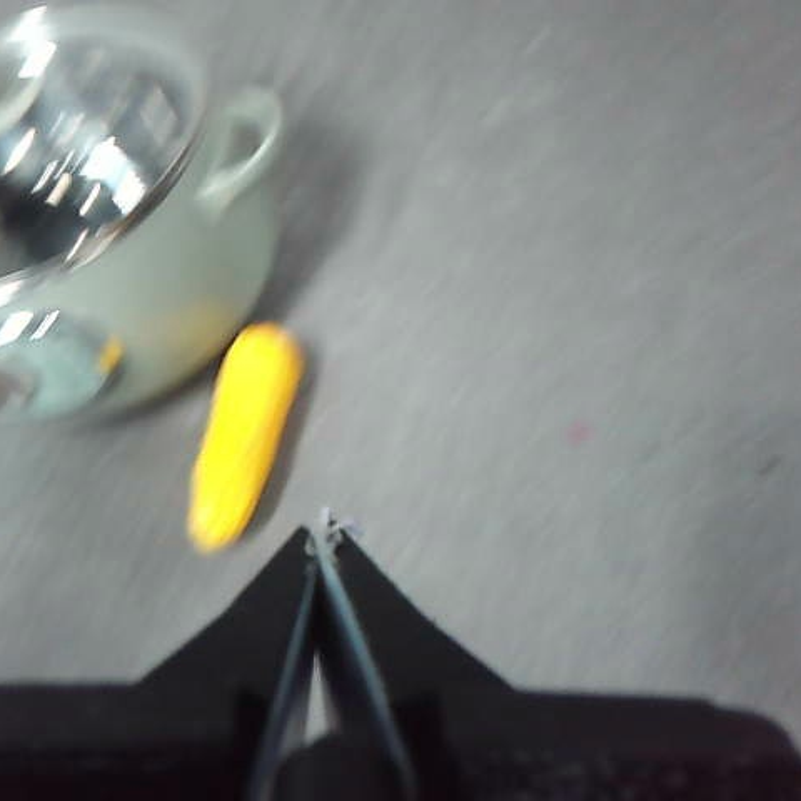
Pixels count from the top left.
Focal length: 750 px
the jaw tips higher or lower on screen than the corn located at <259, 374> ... Lower.
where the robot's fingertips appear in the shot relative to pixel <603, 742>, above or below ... Above.
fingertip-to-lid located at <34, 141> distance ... 0.434 m.
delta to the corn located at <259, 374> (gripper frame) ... Left by 0.037 m, down by 0.069 m and forward by 0.285 m.
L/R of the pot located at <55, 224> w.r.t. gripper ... Left.
